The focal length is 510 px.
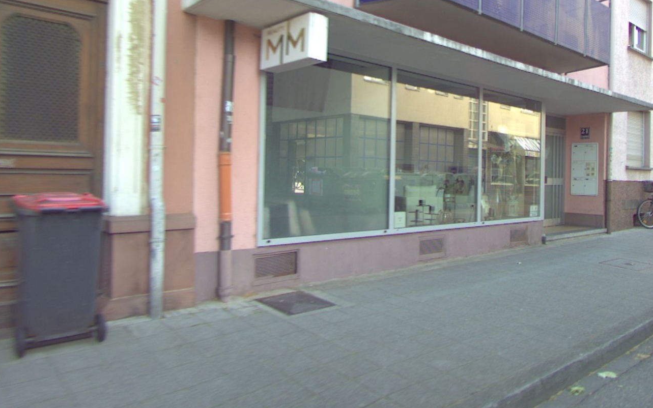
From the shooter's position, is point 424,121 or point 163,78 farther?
point 424,121

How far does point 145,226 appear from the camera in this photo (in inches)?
174

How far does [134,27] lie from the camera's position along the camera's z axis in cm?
433

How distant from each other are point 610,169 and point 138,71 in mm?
10307

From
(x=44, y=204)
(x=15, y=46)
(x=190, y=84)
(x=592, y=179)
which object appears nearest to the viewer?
(x=44, y=204)

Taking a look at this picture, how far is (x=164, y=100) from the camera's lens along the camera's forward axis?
4.50m

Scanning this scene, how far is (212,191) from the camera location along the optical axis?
4944 mm

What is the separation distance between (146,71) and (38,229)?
1682 mm

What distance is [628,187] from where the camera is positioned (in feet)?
38.5

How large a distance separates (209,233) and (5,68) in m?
2.15

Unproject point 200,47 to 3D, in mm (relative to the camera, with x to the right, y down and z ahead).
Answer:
(-1202, -1438, 4724)

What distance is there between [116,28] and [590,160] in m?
10.3

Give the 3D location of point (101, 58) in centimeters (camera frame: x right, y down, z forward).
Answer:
(-198, -123, 438)

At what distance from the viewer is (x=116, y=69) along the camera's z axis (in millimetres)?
4294

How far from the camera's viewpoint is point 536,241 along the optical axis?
9025 mm

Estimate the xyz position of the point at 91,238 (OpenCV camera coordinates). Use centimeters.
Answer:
(-169, 24, 368)

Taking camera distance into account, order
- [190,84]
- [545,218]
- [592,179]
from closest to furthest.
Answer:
[190,84] < [545,218] < [592,179]

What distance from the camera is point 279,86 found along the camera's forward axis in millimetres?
5972

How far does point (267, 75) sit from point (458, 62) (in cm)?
261

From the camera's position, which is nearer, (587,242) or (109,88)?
(109,88)

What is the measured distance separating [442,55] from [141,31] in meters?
3.58

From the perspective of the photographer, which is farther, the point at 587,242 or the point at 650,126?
the point at 650,126

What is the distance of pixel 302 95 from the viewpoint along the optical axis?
20.1ft
